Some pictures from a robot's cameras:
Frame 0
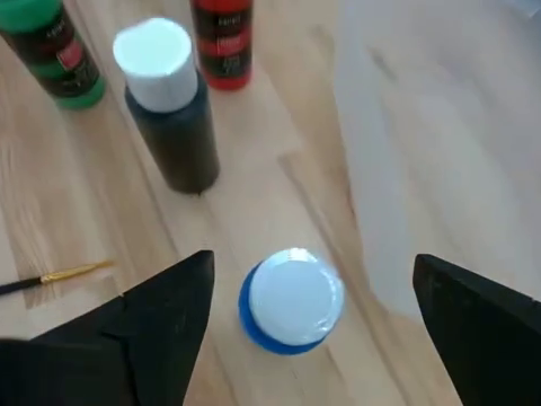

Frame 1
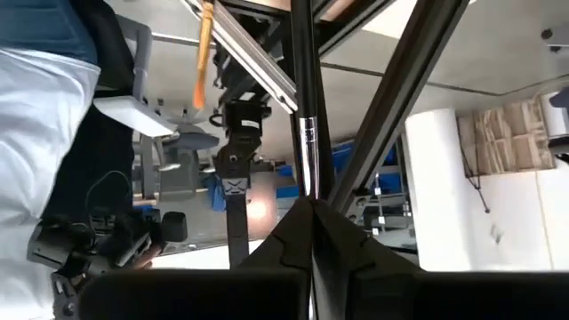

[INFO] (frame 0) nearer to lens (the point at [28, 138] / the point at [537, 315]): the point at [537, 315]
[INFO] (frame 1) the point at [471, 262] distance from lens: 3.747 metres
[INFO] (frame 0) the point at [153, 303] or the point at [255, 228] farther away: the point at [255, 228]
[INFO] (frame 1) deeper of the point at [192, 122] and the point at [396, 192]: the point at [396, 192]
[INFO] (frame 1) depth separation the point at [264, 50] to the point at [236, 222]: 0.192 metres
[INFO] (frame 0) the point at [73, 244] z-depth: 0.201 metres
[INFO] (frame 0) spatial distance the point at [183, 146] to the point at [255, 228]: 0.070 metres
